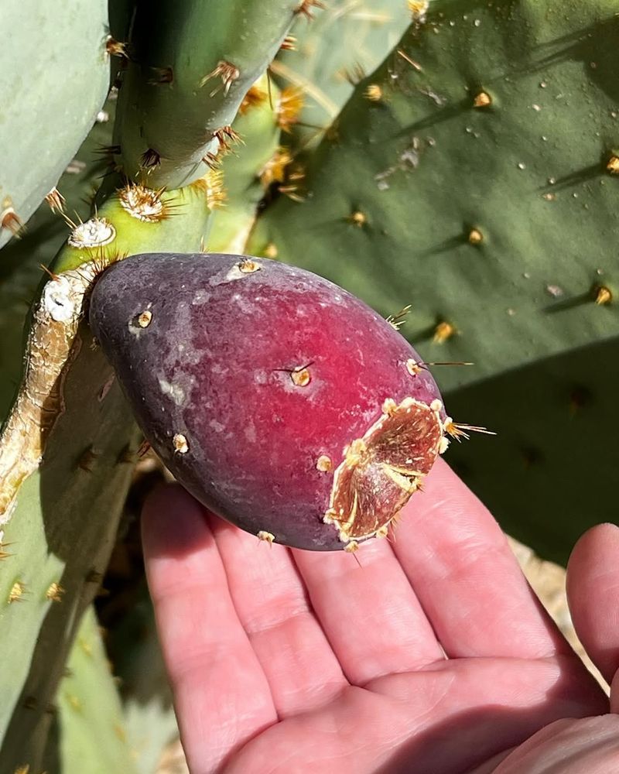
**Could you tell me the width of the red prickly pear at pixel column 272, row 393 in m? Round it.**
Best guess: 0.05 metres.

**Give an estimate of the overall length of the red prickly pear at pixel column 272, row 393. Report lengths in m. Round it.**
Maybe 0.07 metres.

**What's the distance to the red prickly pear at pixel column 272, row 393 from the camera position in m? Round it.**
0.24 metres or so.

